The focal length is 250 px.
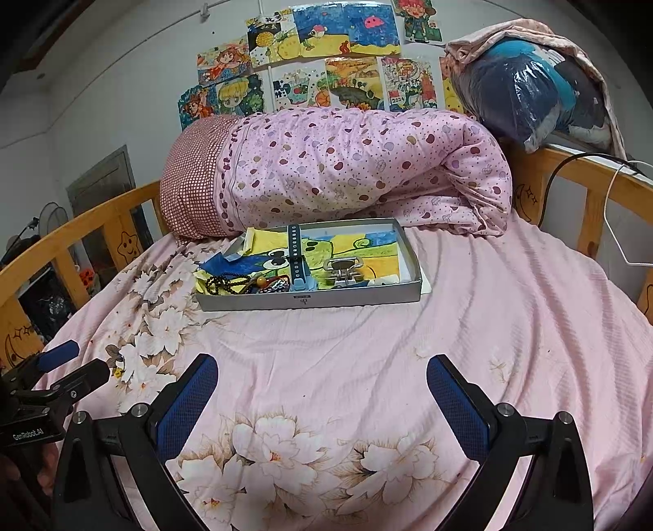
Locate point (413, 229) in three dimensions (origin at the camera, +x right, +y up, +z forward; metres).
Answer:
(0.197, 0.119, 0.510)

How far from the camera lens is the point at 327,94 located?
94.5cm

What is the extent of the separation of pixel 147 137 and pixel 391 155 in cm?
145.9

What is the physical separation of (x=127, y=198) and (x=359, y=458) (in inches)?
31.80

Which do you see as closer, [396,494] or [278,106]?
[396,494]

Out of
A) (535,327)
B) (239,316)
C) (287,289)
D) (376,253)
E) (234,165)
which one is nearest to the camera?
(535,327)

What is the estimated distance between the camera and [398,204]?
0.54m

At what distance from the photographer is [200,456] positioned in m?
0.17

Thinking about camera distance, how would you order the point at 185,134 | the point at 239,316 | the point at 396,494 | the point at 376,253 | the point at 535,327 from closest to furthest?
the point at 396,494
the point at 535,327
the point at 239,316
the point at 376,253
the point at 185,134

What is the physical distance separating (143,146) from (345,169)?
4.597 feet

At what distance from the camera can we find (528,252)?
13.06 inches

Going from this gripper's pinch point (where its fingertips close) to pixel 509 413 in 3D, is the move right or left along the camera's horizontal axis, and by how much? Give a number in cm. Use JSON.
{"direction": "right", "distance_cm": 6.3}

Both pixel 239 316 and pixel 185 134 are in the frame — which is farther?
pixel 185 134

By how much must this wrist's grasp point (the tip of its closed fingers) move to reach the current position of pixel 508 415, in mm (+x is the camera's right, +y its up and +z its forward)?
(62, -8, -71)

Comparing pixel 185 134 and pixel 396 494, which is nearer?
pixel 396 494

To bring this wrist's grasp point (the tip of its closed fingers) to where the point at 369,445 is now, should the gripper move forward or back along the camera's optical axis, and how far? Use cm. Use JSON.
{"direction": "forward", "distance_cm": 4.6}

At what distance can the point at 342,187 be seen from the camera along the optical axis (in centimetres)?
47.7

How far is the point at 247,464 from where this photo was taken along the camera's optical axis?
169 mm

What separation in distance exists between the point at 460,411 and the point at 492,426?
1.8 centimetres

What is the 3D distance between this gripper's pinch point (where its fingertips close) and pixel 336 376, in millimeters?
132

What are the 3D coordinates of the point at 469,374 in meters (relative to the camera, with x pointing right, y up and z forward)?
(0.144, -0.088, 0.205)

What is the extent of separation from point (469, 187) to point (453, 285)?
0.25m

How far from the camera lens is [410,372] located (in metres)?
0.23

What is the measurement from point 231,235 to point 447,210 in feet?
1.73

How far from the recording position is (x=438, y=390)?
0.10 m

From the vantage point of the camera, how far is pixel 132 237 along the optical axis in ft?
1.89

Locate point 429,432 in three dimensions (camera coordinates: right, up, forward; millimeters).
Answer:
(91, -124, 170)
